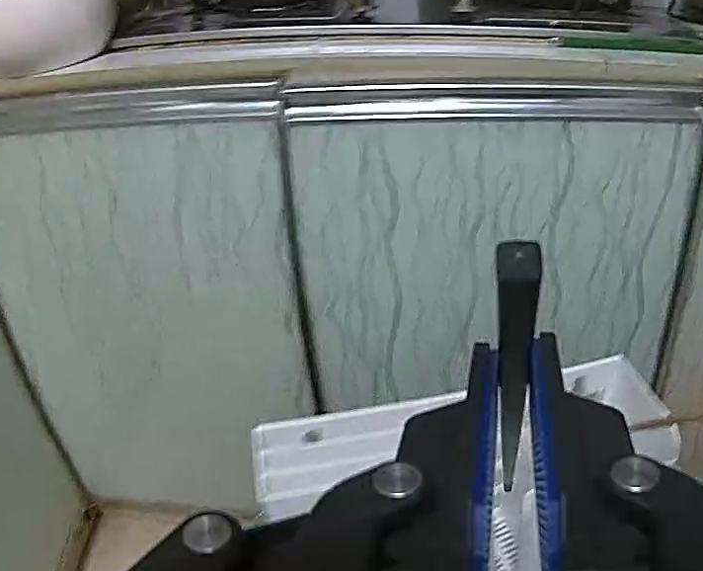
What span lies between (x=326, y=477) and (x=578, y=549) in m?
0.263

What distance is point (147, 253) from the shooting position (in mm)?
689

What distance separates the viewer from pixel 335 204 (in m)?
0.640

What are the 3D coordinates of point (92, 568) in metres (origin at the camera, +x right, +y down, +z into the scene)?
(-0.481, 0.493, 0.920)

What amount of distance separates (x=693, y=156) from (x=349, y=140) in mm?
373

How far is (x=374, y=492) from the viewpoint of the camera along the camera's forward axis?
0.265ft

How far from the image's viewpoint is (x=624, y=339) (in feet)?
2.318

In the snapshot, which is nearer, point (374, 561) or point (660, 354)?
point (374, 561)

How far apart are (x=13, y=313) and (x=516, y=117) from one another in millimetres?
705

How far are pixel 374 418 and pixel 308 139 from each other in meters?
0.339

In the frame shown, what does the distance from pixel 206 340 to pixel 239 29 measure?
37.1 cm

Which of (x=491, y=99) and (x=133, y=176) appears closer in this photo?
(x=491, y=99)

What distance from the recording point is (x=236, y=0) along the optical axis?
2.683 feet

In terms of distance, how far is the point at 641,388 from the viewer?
35.2 centimetres

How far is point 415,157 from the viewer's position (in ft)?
1.986

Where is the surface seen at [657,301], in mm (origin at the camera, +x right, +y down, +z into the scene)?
(369, 26, 674)

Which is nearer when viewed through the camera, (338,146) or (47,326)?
(338,146)

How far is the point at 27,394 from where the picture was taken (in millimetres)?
830

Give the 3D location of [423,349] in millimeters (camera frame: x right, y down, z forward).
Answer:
(85, 77, 733)

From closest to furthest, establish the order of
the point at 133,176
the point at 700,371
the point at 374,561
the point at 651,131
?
1. the point at 374,561
2. the point at 651,131
3. the point at 133,176
4. the point at 700,371

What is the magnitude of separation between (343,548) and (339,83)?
55.4 centimetres

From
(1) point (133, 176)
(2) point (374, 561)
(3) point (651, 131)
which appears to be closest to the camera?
(2) point (374, 561)

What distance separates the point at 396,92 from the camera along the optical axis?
1.876 ft
